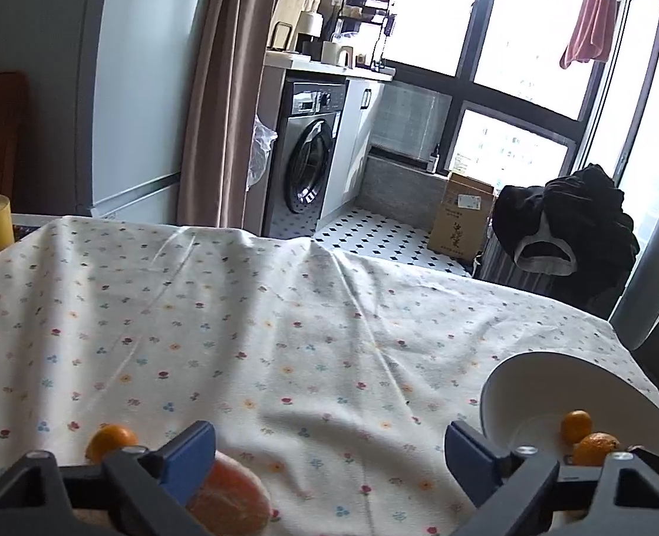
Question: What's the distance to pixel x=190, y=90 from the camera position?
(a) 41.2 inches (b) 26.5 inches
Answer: a

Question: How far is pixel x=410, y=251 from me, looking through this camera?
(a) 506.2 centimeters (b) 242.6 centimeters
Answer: b

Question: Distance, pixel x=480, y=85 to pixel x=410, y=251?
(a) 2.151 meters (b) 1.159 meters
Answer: b

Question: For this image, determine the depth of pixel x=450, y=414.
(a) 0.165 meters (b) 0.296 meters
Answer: b

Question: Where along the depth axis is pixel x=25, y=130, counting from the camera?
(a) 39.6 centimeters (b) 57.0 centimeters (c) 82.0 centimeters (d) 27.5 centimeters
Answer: c

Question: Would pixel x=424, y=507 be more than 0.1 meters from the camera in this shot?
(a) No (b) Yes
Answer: b

